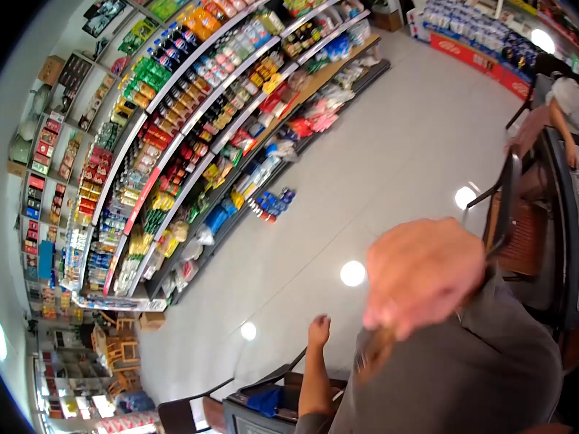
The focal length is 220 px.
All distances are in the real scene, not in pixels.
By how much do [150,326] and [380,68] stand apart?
3.755 m

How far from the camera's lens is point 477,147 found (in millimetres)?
1353

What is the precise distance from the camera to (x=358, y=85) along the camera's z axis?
1.675m

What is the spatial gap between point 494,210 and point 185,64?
1719 millimetres

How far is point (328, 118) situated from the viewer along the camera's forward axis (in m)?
1.658

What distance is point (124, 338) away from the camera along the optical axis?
7.231 feet

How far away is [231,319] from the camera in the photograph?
195.2 cm

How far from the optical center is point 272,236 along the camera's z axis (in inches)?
71.73

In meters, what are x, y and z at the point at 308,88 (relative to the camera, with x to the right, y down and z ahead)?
(0.138, -1.012, 1.535)

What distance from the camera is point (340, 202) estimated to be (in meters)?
1.924

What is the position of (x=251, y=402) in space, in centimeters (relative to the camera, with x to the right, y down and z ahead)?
(-15.6, 69.1, 61.0)

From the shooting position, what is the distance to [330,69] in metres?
1.482

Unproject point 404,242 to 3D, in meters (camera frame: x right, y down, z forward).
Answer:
(0.077, 0.017, 0.134)

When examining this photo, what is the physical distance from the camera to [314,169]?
187.8 centimetres
